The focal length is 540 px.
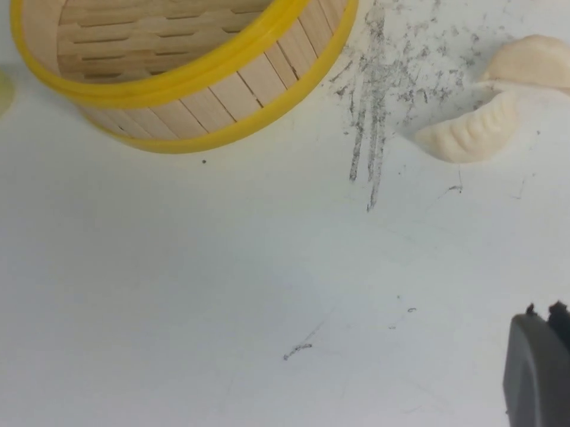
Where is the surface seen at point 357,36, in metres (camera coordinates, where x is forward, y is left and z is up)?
(0.354, -0.048, 0.116)

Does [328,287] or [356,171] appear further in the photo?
[356,171]

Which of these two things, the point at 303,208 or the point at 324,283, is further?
the point at 303,208

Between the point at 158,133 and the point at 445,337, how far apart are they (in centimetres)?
21.1

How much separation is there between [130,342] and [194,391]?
0.176 ft

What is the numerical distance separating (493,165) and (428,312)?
8.8cm

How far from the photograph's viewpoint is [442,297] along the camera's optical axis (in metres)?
0.266

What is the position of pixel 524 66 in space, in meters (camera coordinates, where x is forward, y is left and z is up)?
(0.282, -0.129, 0.079)

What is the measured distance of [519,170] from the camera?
277 millimetres

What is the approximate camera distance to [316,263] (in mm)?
300

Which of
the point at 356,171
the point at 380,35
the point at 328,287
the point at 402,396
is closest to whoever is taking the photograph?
the point at 402,396

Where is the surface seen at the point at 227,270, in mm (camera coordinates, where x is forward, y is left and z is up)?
(320, 34, -34)

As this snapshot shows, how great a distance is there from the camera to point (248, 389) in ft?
0.938

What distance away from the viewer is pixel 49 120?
43.2 centimetres

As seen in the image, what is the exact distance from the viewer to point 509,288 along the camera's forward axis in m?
0.255

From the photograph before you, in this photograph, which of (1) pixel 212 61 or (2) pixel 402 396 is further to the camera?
(1) pixel 212 61

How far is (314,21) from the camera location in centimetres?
31.7

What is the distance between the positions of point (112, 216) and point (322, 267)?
155mm

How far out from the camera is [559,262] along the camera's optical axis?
0.251 m

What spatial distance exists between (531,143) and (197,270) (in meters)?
0.203

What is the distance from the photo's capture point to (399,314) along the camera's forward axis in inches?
10.66

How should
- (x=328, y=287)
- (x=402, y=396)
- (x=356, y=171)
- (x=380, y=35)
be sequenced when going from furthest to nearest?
1. (x=380, y=35)
2. (x=356, y=171)
3. (x=328, y=287)
4. (x=402, y=396)

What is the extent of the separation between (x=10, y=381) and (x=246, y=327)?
0.158 metres
